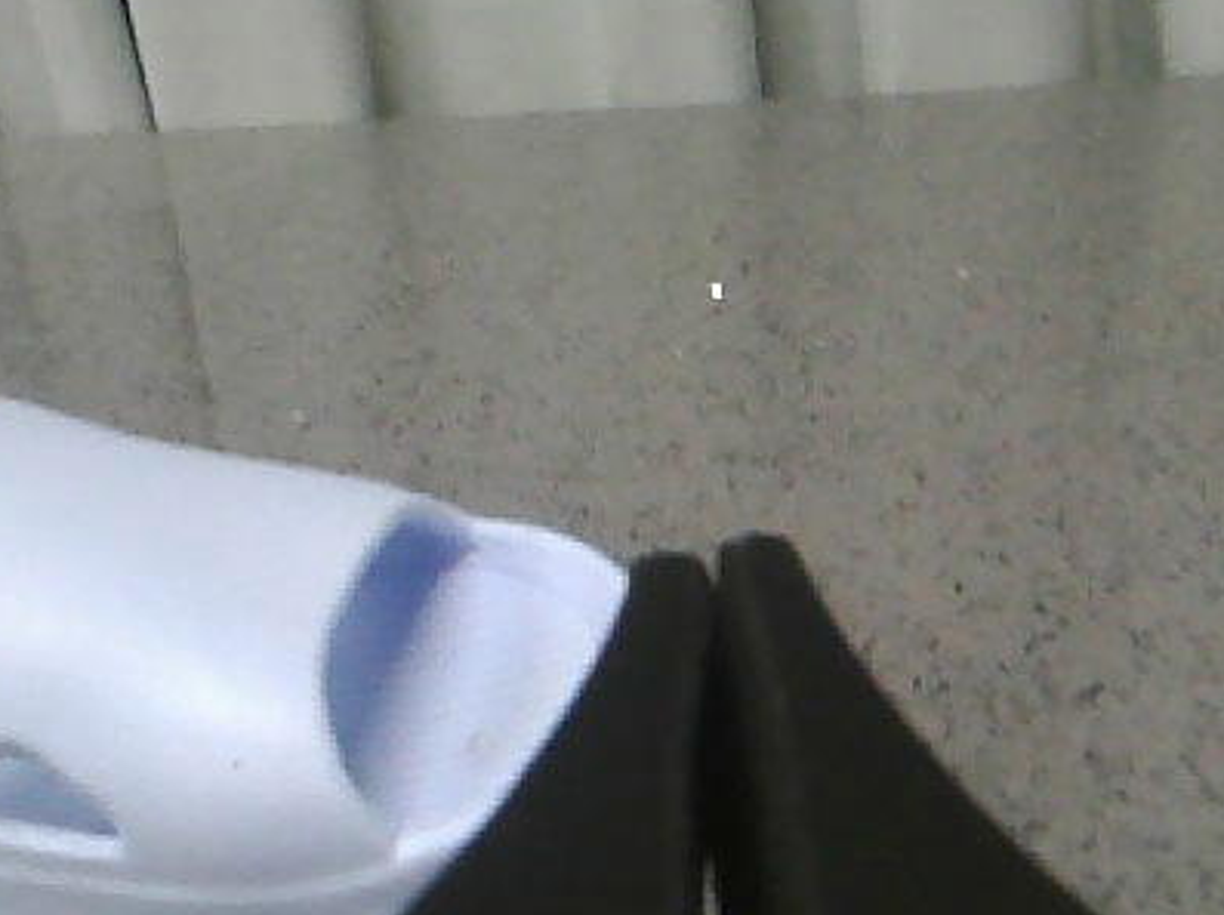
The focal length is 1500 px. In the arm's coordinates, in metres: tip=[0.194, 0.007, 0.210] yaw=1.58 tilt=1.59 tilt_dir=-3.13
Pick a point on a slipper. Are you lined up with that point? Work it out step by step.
Slipper: at (106, 719)
Spot straight below the gripper: below the picture
Error right in the picture ~ -0.093 m
Error up in the picture ~ 0.084 m
Picture right, in the arm's axes = (cos(yaw), sin(yaw)) = (cos(1.58), sin(1.58)) = (-0.009, 1.000)
Picture up, in the arm's axes = (-sin(yaw), cos(yaw)) = (-1.000, -0.009)
Move = error right * picture right + error up * picture up = -0.093 * (-0.009, 1.000) + 0.084 * (-1.000, -0.009) = (-0.083, -0.094) m
Target = tip + move = (0.194, 0.007) + (-0.083, -0.094) = (0.111, -0.087) m
Distance to move = sqrt((-0.083)**2 + (-0.094)**2) = 0.125 m
Lined up (within 0.02 m)? 0.125 >= 0.02, so no
